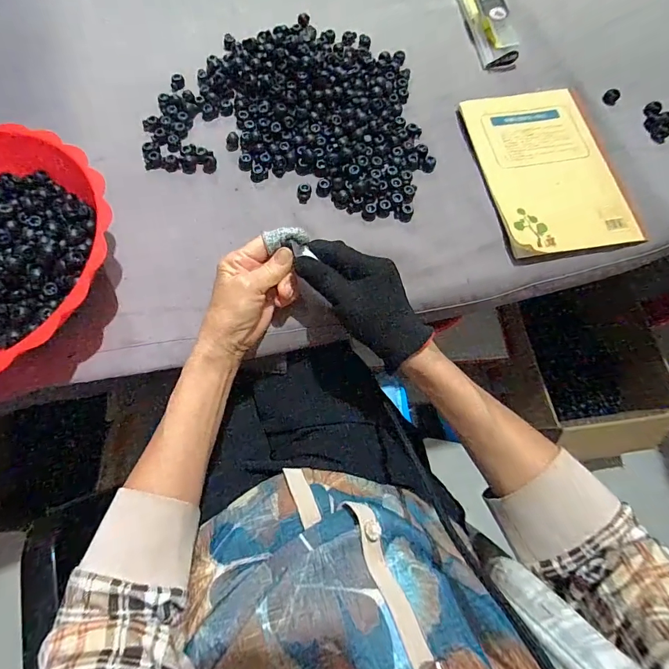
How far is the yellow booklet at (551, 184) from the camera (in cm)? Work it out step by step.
Endpoints: (518, 94), (581, 252)
True span ≈ 18.8 cm
Apparent span = √((581 − 518)² + (252 − 94)²) = 170 px
Focal length ≈ 390 px
Distance = focal length × true span ÷ apparent span = 390 × 18.8 ÷ 170 = 43.1 cm
